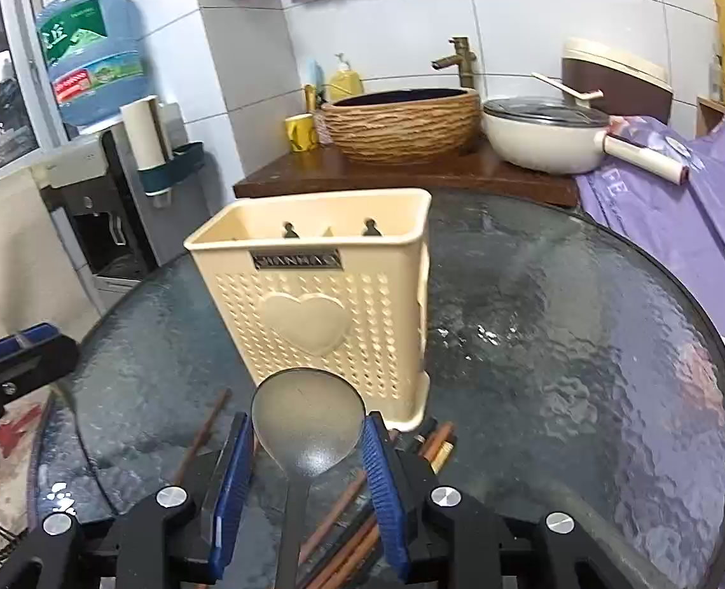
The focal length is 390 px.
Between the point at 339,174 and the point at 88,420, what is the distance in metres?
0.695

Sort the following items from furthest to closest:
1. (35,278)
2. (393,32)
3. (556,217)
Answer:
1. (393,32)
2. (35,278)
3. (556,217)

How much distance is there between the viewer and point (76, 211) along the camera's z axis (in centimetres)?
86.3

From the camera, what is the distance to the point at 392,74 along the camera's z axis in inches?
41.90

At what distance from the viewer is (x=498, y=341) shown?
349 mm

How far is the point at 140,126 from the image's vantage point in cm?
71.6

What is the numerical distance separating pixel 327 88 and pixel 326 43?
0.539ft

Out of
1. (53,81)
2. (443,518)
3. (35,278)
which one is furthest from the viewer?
(35,278)

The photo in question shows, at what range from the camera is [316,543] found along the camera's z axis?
208 mm

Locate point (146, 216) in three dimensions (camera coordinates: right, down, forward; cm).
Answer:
(-52.9, -20.4, 85.5)

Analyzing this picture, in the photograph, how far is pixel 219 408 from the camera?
12.40 inches

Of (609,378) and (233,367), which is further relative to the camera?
(233,367)

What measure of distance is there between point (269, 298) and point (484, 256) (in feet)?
1.075

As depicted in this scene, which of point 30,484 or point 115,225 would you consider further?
point 115,225

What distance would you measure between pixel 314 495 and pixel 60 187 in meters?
1.075

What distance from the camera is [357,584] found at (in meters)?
0.183

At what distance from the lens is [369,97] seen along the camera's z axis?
996mm

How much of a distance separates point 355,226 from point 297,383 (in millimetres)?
160

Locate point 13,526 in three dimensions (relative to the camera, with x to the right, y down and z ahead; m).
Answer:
(-0.439, 0.298, 0.282)

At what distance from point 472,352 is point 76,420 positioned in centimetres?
40.1

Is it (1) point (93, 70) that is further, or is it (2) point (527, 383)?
(1) point (93, 70)

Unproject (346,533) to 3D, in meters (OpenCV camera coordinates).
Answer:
(-0.006, 0.149, 0.213)

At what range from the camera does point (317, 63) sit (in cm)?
111.0
